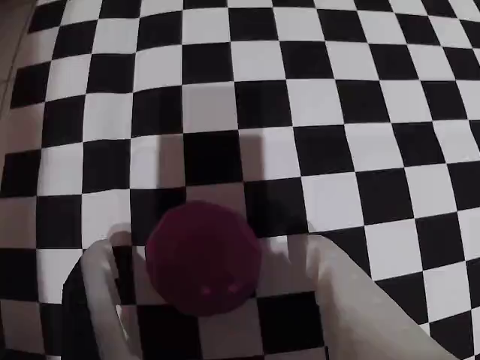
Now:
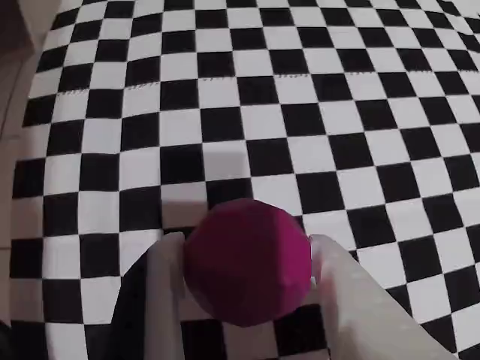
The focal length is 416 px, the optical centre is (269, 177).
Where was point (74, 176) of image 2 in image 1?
[82, 79]
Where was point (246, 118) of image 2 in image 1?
[281, 20]
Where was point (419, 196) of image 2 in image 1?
[465, 119]
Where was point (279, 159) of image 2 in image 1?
[316, 64]
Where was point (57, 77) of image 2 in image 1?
out of view
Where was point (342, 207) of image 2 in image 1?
[386, 120]
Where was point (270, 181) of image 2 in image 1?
[307, 86]
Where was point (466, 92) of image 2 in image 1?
out of view
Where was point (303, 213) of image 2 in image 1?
[344, 122]
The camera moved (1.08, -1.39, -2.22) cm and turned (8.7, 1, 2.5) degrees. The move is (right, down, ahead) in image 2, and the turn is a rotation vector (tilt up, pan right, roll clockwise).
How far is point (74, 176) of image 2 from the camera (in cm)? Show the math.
Same point in image 1: (82, 79)
Lens distortion: too large to triangulate
Estimated depth ≈ 17.7 cm
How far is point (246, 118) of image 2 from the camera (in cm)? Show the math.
Same point in image 1: (281, 20)
Lens distortion: too large to triangulate
Estimated depth ≈ 20.2 cm
